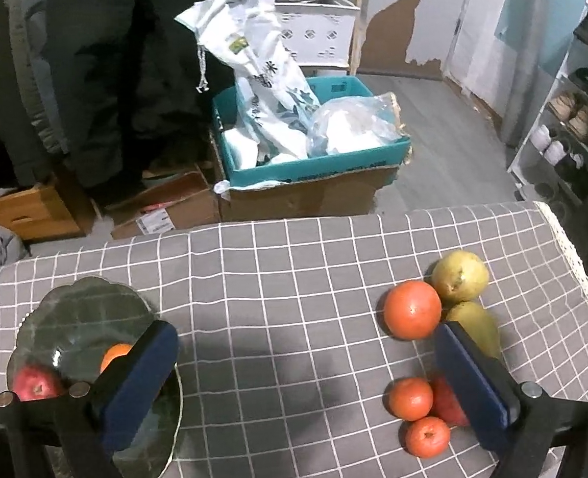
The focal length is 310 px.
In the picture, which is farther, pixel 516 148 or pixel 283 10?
pixel 516 148

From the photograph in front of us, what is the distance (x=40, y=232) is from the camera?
28.32 inches

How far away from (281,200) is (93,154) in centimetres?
36.5

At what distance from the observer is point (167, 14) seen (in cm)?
39.7

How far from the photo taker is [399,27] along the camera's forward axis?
1.346 meters

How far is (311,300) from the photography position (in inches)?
13.87

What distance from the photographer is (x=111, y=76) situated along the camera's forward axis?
0.412m

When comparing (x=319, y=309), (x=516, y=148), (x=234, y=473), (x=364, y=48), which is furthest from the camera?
(x=364, y=48)

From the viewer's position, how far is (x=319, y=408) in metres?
0.281

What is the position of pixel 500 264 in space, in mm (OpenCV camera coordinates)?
(311, 40, 398)

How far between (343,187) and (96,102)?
0.489 metres

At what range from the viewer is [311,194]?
1.930 feet

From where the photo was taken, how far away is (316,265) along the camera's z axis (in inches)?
14.79

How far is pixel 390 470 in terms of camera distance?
0.784ft

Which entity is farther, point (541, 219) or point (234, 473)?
point (541, 219)

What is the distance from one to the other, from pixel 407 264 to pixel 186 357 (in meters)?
0.289

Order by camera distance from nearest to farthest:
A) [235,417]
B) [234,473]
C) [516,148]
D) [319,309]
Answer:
[234,473] → [235,417] → [319,309] → [516,148]

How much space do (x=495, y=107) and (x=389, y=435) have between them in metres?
1.808

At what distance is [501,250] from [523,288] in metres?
0.070

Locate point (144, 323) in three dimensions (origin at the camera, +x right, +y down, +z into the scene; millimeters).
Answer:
(-153, 86, 286)

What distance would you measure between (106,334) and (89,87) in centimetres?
37.7

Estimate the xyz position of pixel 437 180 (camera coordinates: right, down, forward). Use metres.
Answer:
(0.527, -0.214, 1.056)
